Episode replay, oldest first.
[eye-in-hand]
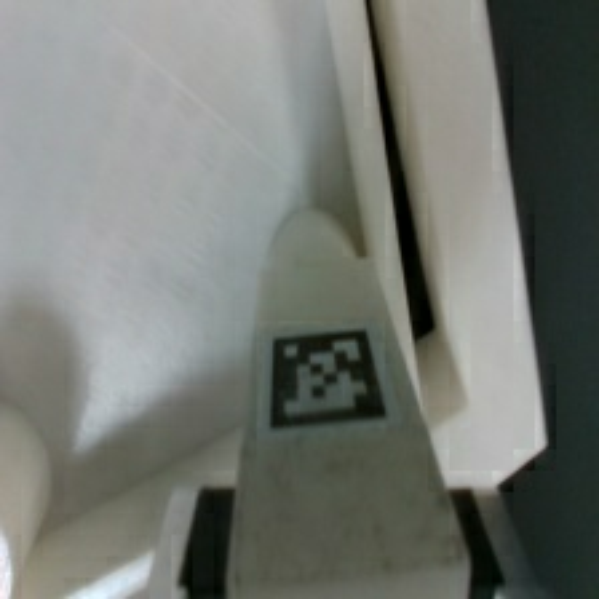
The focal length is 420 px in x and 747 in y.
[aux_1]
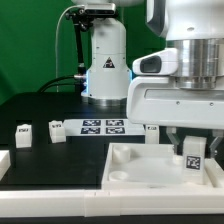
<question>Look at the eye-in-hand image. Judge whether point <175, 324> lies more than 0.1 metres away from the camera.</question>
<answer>yes</answer>
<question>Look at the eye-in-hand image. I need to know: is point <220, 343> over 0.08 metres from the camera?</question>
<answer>yes</answer>
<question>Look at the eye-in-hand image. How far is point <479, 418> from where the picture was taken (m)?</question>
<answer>~0.116 metres</answer>
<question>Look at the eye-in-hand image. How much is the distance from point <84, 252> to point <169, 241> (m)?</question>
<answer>~0.026 metres</answer>
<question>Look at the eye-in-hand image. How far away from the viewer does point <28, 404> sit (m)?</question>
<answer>~0.127 metres</answer>
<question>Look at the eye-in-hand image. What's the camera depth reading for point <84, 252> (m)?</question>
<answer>~0.130 metres</answer>
